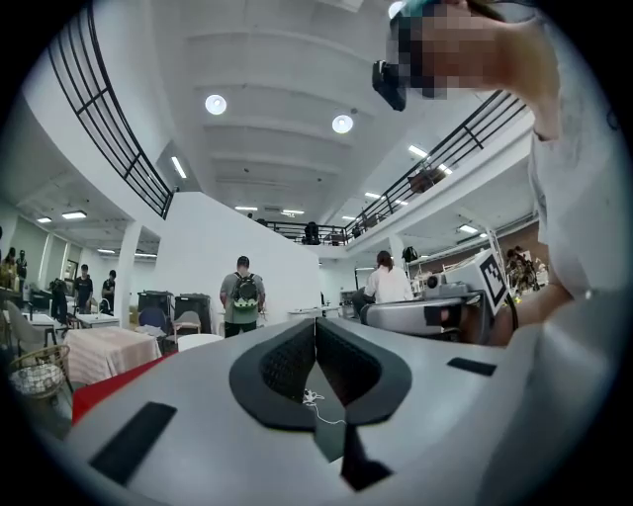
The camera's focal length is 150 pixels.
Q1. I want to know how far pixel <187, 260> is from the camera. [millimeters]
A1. 2504mm

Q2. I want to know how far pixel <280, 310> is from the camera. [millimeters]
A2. 2731mm

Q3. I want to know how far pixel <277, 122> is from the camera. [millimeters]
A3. 3201mm

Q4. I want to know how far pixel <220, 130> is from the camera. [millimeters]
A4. 3021mm

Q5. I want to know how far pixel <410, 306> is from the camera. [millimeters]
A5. 118mm

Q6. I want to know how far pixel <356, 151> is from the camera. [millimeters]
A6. 4102mm

